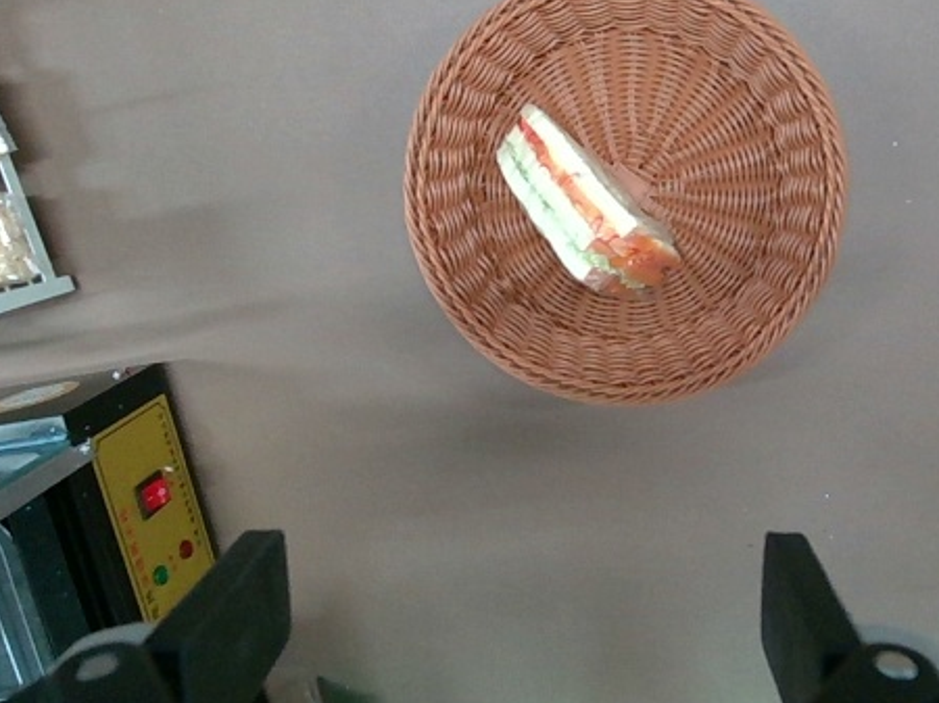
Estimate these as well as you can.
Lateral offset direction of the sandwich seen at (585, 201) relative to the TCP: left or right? Confirmed: right.
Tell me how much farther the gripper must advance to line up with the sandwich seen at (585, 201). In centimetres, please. 33.5 centimetres more.
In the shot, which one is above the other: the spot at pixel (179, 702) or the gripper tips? The gripper tips appear above the spot at pixel (179, 702) in the shot.
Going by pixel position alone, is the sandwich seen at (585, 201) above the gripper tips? Yes.
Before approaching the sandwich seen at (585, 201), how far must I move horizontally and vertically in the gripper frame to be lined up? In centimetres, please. You'd move 1.0 centimetres to the right and 4.9 centimetres up.
